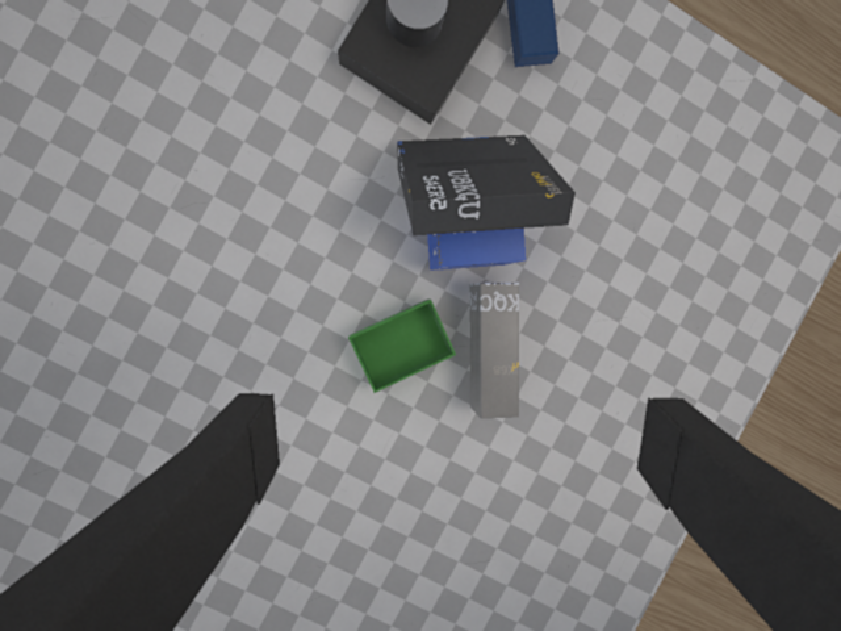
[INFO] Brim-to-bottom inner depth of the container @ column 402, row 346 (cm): 2.1
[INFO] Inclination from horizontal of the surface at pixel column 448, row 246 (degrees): 0
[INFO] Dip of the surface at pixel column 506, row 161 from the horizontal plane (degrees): 54
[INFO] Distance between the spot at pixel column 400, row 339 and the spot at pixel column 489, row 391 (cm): 7.6
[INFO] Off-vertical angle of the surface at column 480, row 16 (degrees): 90
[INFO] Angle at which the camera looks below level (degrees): 84
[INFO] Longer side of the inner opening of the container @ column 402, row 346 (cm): 6.1
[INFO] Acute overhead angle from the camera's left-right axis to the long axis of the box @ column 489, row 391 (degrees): 90
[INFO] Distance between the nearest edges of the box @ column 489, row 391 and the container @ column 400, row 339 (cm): 1.5
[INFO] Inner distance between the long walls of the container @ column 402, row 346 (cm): 4.0
